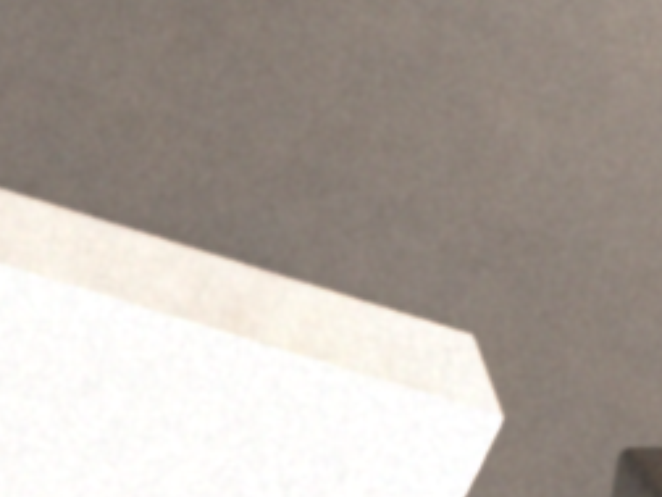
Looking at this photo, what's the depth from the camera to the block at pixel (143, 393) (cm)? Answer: 17.5 cm
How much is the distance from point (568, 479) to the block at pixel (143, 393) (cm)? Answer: 8.5 cm
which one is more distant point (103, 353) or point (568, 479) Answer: point (568, 479)
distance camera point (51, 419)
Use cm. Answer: 17.6 cm
